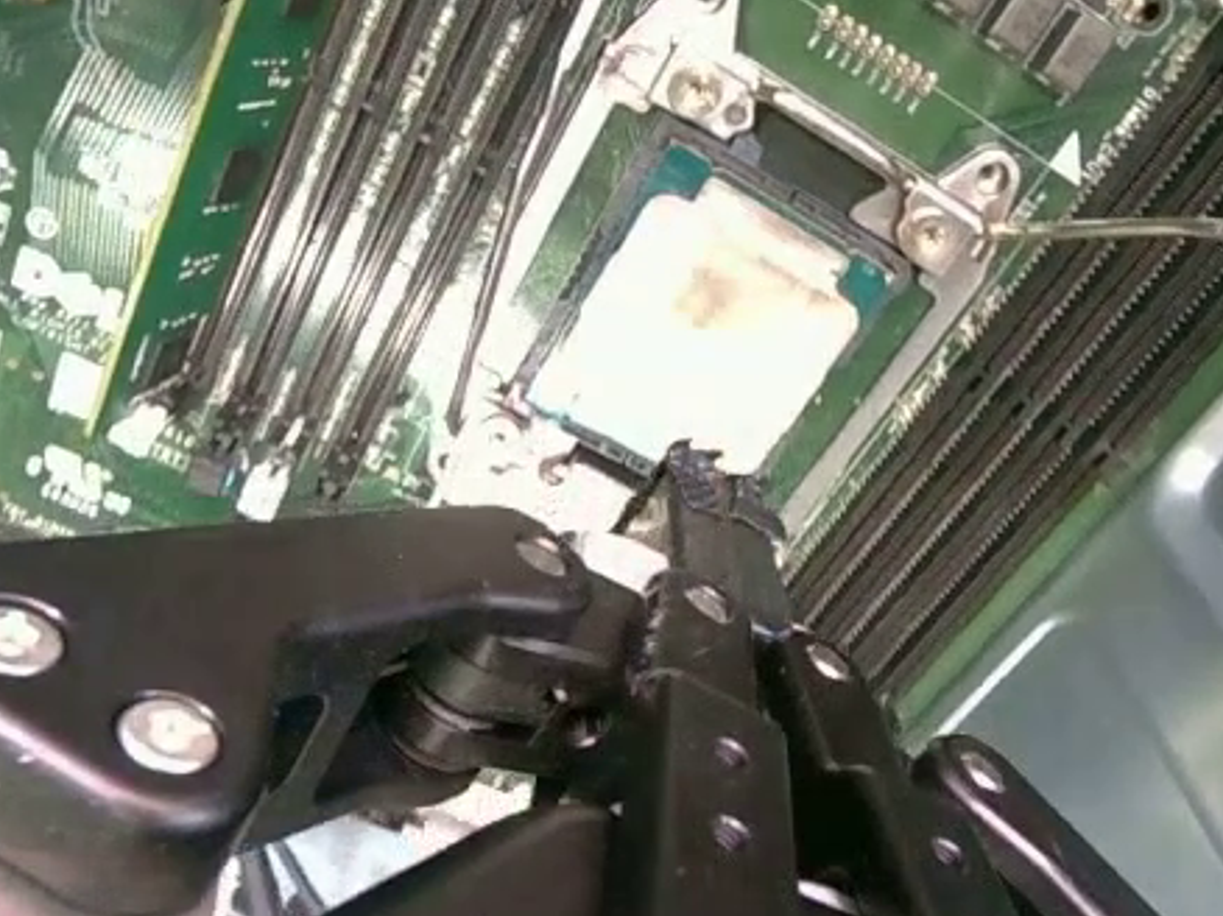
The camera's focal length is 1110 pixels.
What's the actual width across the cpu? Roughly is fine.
44 mm wide.

